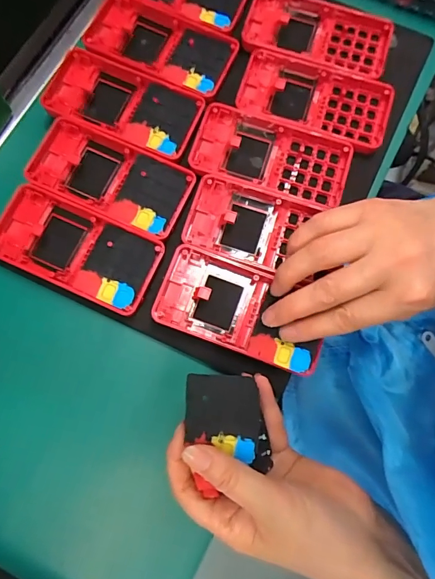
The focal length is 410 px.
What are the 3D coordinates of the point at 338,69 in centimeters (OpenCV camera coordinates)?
(10.2, -18.5, 34.8)

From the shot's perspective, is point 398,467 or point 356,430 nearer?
point 398,467

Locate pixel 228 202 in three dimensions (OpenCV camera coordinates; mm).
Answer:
(9, -69, 329)

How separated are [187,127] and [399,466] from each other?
0.944 ft

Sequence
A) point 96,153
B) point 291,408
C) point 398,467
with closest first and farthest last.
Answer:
point 398,467, point 96,153, point 291,408

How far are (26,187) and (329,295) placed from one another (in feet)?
0.78

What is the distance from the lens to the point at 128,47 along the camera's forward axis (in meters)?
0.37

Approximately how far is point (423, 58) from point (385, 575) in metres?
0.41

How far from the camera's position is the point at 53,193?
0.32 metres

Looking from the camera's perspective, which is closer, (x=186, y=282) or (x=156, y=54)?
(x=186, y=282)

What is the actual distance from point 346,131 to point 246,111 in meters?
0.09

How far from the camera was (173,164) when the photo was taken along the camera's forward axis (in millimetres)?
325

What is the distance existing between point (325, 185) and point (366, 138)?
0.185 ft

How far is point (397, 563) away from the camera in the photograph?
24.2 cm

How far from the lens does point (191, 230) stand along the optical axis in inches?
12.55

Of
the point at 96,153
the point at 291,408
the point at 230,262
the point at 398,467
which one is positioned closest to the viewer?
the point at 398,467

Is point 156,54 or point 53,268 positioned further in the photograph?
point 156,54

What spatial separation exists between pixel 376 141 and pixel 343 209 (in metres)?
0.11

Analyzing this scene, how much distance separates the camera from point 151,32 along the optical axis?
1.215 ft

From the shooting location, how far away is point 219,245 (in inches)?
12.54

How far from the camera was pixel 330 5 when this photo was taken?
1.191 ft

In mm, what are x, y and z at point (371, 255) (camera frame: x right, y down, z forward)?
(90, -20, 243)

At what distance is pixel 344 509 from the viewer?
24.7 cm
